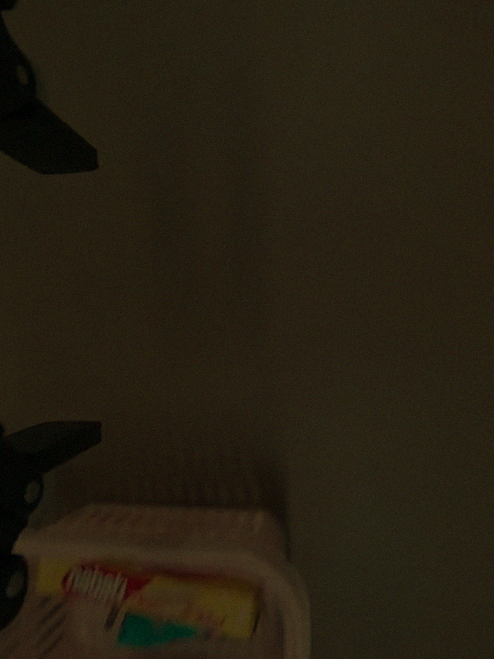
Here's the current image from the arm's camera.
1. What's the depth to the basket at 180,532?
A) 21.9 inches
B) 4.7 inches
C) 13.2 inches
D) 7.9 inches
C
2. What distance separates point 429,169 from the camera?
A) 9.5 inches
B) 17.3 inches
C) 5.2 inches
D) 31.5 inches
B
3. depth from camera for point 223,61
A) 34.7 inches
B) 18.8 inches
B
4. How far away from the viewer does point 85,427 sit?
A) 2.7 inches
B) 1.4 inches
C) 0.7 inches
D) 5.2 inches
D
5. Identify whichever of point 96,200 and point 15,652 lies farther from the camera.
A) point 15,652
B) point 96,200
B
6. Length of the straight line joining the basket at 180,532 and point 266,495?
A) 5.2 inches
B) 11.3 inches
A
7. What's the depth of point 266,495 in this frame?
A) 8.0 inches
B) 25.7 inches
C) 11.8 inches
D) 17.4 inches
D
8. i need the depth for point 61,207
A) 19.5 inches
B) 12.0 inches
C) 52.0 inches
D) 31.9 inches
A
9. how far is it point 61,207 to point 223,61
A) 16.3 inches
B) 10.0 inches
B
